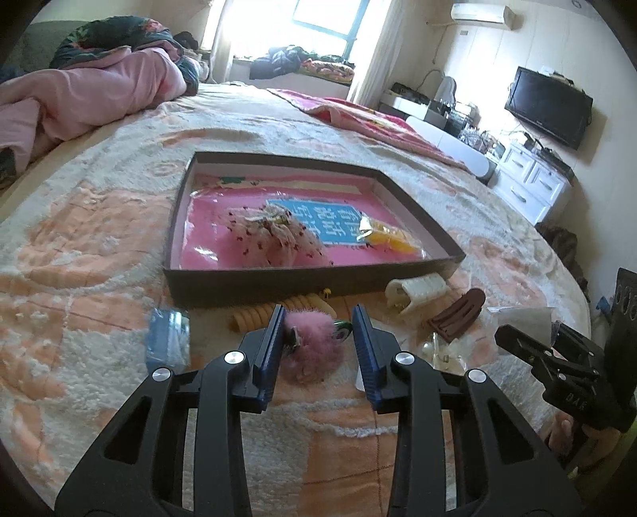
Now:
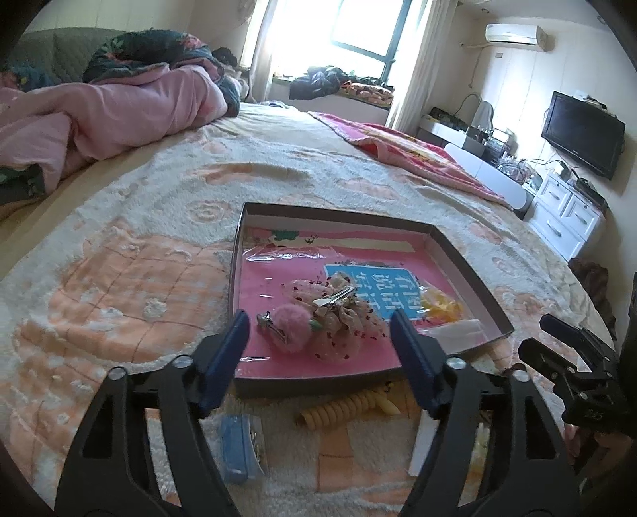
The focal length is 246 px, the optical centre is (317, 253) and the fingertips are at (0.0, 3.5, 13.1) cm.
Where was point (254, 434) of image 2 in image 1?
[182, 329]
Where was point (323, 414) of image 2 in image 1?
[255, 316]
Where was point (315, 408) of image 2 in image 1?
[247, 311]
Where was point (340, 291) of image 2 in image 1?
[273, 212]
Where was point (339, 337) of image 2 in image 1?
[275, 255]
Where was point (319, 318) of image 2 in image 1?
[251, 235]
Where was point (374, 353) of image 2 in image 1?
[309, 264]
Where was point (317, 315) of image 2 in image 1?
[250, 232]
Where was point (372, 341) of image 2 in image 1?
[308, 258]
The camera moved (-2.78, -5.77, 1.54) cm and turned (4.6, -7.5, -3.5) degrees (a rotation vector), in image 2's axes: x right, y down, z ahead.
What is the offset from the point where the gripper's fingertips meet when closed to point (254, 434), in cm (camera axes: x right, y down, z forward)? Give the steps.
In image 1: (182, 329)
Lens distortion: too large to triangulate
Estimated depth ≈ 11.3 cm
Right of the camera ≈ -3.7 cm
Down from the camera ≈ 10.7 cm
From the fingertips = (right, down, depth) − fingertips = (-3.7, 10.7, 11.3) − (0.0, 3.5, 13.1) = (-3.7, 7.2, -1.8) cm
Between the fingers? no
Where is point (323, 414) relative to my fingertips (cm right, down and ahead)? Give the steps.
In image 1: (255, 316)
Lens distortion: too large to triangulate
Estimated depth ≈ 14.0 cm
Right of the camera ≈ 0.4 cm
Down from the camera ≈ 10.9 cm
From the fingertips = (right, down, depth) − fingertips = (0.4, 10.9, 14.0) − (0.0, 3.5, 13.1) = (0.4, 7.4, 0.9) cm
Between the fingers? no
